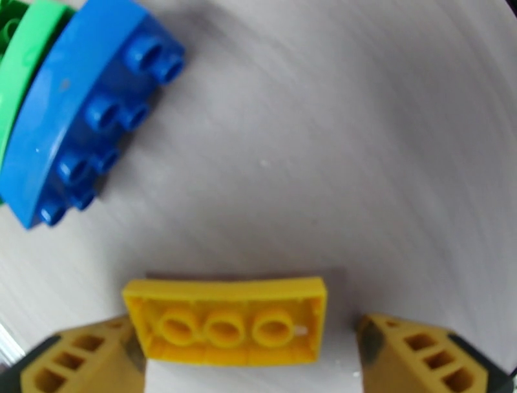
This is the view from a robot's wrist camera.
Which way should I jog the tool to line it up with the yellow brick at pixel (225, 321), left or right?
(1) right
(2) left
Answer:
2
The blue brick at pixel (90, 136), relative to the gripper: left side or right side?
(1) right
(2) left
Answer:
2
